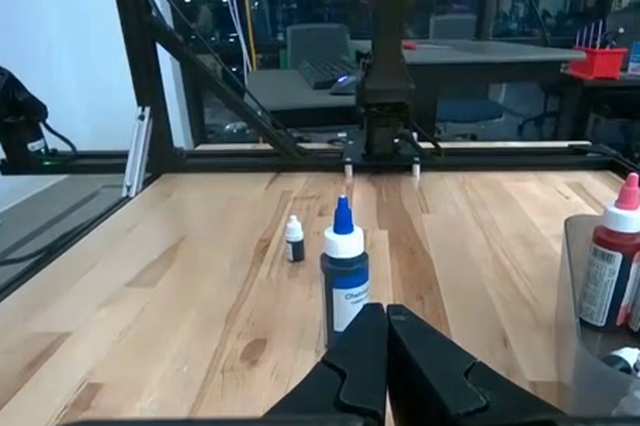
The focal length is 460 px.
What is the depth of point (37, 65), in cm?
294.9
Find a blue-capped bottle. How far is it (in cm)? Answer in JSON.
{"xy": [345, 257], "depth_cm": 30.8}
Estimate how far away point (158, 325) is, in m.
0.38
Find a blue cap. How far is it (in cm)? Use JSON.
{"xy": [342, 227], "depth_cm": 30.7}
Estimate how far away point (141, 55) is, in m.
0.68
